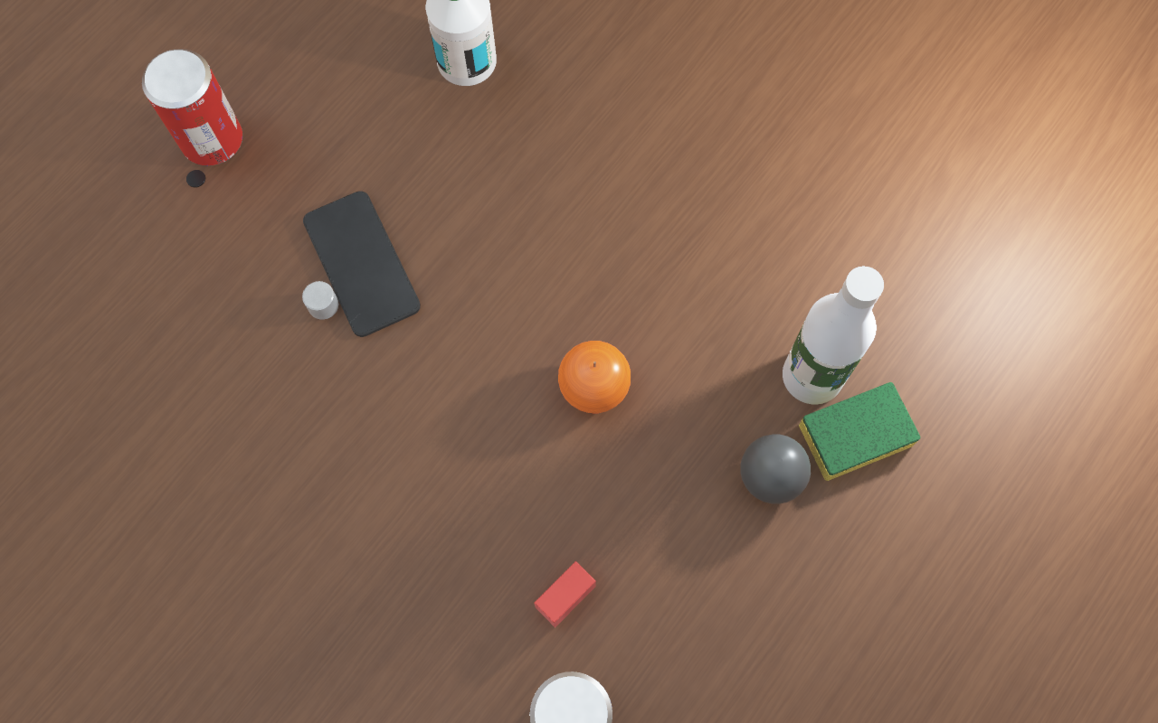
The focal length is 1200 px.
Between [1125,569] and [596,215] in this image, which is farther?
[596,215]

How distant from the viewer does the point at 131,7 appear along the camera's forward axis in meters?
1.318

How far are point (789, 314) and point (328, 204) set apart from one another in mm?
480

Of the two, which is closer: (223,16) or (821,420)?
(821,420)

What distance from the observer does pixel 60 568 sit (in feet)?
3.664

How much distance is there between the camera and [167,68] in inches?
45.33

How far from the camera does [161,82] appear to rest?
3.760ft

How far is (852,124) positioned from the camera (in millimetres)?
1266

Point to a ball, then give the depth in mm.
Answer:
(775, 469), 1079 mm

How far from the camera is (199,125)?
117.7 centimetres

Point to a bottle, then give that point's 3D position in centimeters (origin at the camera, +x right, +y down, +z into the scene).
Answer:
(833, 339), at (21.6, -1.9, 102.1)

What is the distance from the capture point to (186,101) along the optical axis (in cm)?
114.1

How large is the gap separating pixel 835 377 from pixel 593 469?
0.795 ft

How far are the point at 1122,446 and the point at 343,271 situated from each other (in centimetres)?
77.8

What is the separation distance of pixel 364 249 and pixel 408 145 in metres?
0.129

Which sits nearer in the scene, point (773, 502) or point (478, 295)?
point (773, 502)

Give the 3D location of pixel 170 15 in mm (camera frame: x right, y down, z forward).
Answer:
(-447, -379, 1314)

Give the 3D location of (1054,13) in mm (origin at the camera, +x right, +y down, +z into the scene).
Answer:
(519, -380, 1310)

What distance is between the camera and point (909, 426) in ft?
3.703
